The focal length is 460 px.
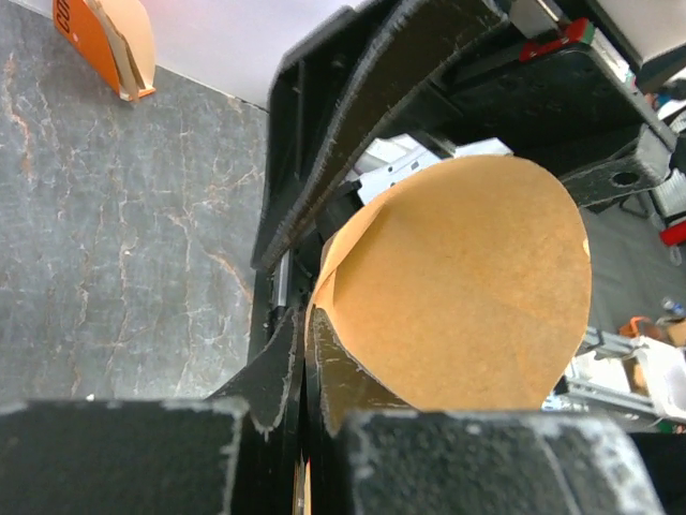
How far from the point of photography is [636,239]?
3.38 meters

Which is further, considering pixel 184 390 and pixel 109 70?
pixel 109 70

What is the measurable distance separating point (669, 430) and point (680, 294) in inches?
116.23

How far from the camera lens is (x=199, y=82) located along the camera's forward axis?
667mm

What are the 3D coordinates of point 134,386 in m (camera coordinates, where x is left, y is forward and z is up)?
(0.203, 0.436, -0.126)

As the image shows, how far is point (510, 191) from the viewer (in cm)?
14.0

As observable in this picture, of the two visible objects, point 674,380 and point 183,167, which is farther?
point 674,380

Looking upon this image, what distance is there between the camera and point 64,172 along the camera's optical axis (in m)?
0.49

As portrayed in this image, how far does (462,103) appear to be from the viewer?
0.544ft

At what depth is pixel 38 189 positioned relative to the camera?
46.7 cm

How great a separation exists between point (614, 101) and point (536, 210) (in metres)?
0.04

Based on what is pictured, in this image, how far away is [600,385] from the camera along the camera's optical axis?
0.83 meters

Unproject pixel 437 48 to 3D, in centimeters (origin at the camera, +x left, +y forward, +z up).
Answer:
(-2.5, 12.3, 5.5)

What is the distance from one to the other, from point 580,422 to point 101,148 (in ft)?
1.96

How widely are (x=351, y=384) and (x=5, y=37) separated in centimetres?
66.6

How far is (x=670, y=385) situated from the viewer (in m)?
0.91

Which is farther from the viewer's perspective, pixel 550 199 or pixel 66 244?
pixel 66 244

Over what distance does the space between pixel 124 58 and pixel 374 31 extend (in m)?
0.49

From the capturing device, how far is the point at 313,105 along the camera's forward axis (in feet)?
0.55

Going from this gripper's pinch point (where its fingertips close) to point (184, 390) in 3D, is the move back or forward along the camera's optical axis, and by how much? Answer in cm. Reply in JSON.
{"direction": "forward", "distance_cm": 31.2}

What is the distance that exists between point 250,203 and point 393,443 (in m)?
0.61

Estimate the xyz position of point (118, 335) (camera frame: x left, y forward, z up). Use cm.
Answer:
(22.5, 44.8, -7.8)

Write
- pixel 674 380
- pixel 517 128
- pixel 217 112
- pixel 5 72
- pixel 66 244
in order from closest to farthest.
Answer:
pixel 517 128
pixel 66 244
pixel 5 72
pixel 217 112
pixel 674 380

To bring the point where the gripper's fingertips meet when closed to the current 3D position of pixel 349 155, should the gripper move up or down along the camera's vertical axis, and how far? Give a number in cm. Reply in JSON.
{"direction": "up", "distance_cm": 5.2}

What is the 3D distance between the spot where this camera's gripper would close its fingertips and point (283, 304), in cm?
43.3

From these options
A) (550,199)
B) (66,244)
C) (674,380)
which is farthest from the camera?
(674,380)

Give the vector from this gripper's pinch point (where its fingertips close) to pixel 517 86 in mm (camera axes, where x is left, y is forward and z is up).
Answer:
(-67, 3, 74)
